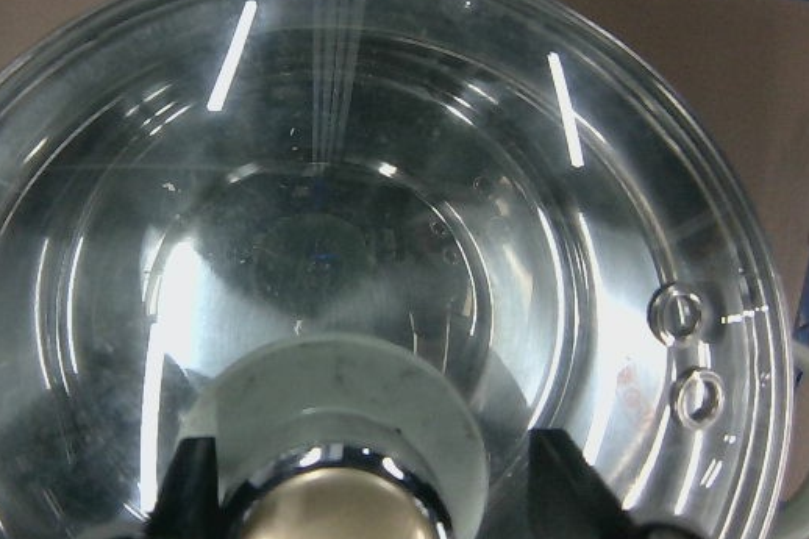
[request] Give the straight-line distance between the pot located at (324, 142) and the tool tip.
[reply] It's 10.7cm.
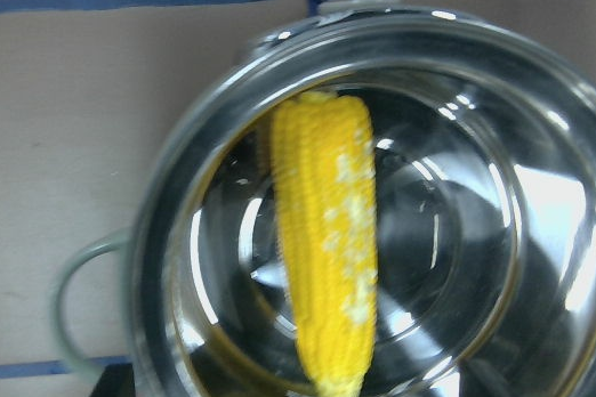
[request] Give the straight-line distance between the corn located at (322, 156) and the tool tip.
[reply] It's 12.9cm.
